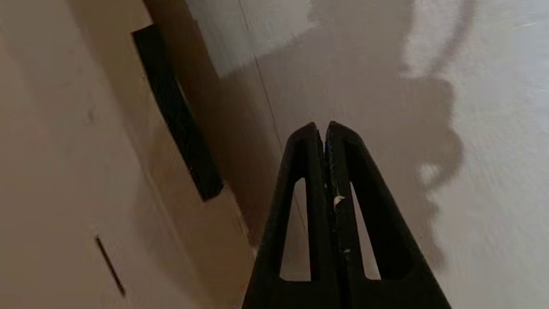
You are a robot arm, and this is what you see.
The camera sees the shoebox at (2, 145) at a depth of 0.320 m.
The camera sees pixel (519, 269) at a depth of 0.347 m.
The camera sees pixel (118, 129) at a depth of 0.305 m.
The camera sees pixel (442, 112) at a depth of 0.340 m.
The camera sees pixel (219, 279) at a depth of 0.328 m.
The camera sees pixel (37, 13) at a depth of 0.293 m.
